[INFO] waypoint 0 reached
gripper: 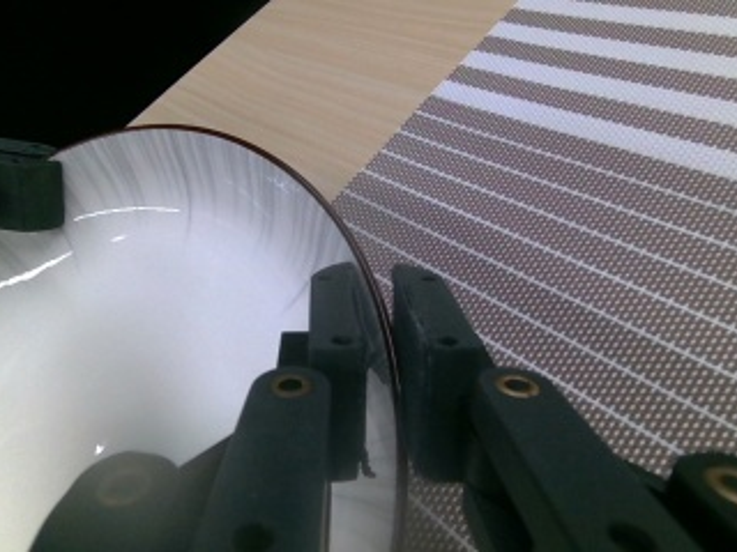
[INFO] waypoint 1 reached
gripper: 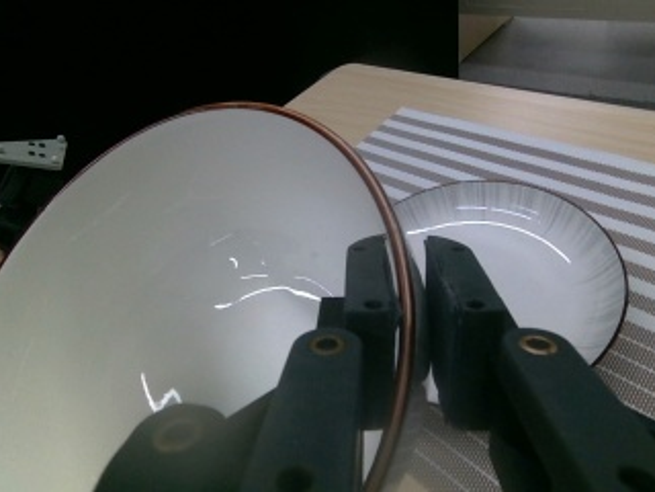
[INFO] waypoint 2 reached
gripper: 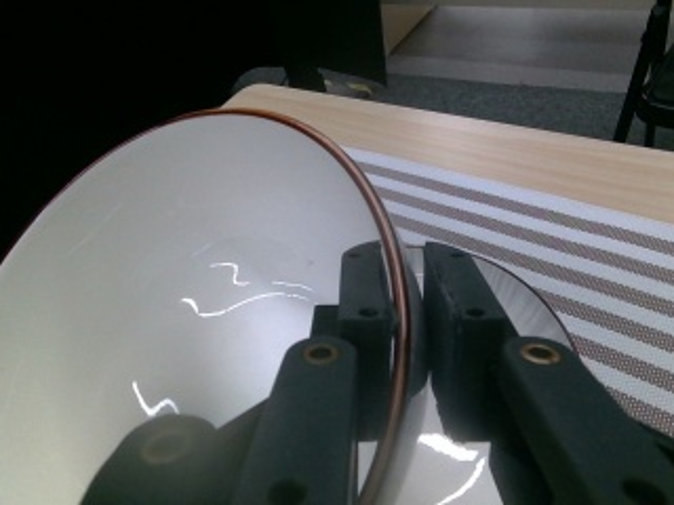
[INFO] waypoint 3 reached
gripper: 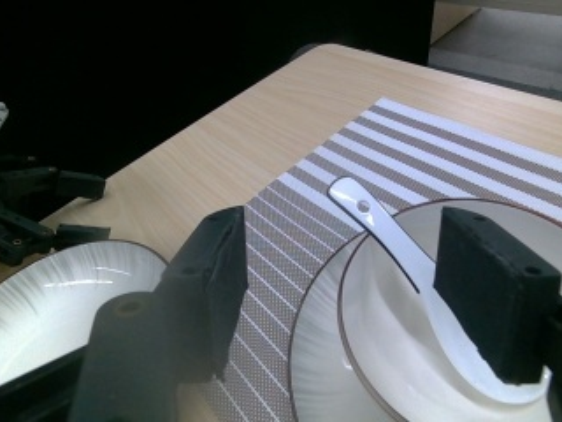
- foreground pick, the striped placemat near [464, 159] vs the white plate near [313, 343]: white plate
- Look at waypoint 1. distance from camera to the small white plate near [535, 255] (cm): 30.1
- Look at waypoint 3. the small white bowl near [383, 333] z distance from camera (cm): 20.0
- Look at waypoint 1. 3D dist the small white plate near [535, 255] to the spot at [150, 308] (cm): 24.6
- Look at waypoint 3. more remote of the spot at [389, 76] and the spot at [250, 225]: spot at [389, 76]
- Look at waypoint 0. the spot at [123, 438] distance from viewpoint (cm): 16.2
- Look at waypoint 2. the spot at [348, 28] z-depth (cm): 136.5
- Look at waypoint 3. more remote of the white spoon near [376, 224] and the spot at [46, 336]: spot at [46, 336]
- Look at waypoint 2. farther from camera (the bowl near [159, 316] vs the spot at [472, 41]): spot at [472, 41]
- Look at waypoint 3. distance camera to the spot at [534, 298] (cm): 6.6
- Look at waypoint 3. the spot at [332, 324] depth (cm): 22.3
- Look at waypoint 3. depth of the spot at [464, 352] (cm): 17.1
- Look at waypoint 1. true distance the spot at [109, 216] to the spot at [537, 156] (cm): 34.1
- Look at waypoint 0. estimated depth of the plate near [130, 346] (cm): 16.8
